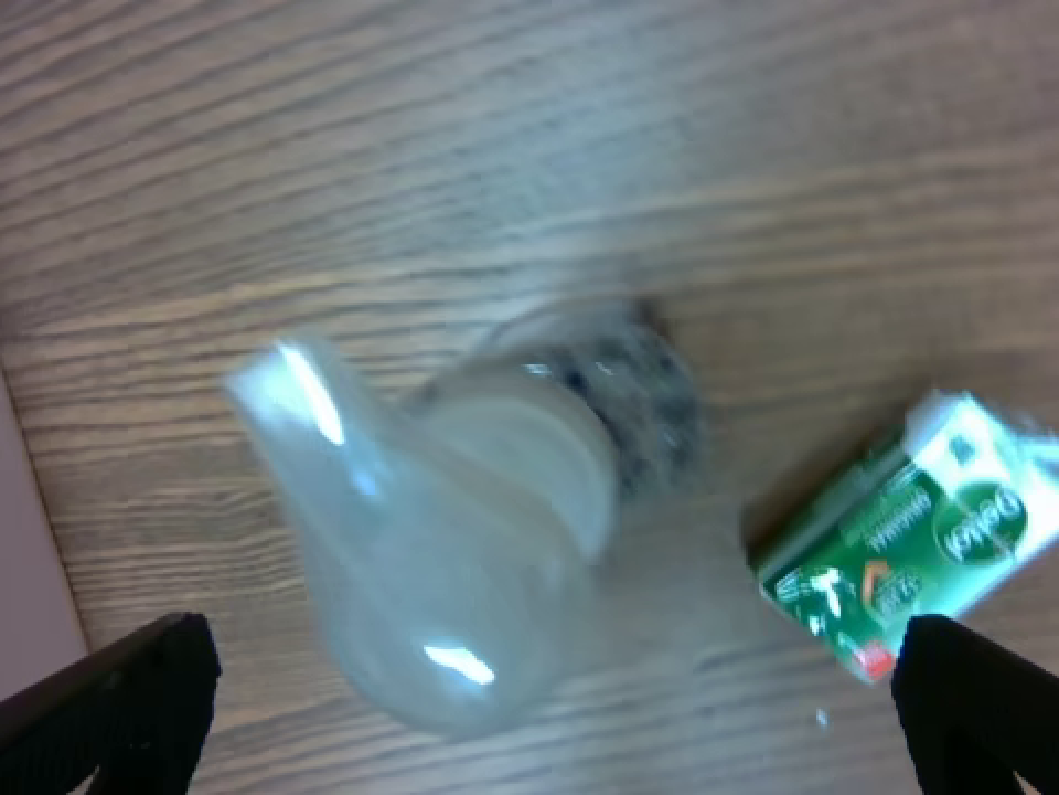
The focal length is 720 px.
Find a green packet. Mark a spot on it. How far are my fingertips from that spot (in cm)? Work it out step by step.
Where the fingertips would meet: pixel (543, 657), depth: about 9.5 cm
Green packet: pixel (951, 506), depth: about 21.9 cm
Forward = object depth - fingertip depth = 21.9 - 9.5 = 12.4 cm
Right of the fingertips: about 12.5 cm
Down from the fingertips: about 0.0 cm
Straight-line distance = sqrt(forward^2 + right^2 + down^2) = sqrt(12.4^2 + 12.5^2 + 0.0^2) = 17.6 cm
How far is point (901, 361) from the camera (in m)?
0.24
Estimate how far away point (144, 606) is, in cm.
28.3
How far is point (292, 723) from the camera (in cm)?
28.8
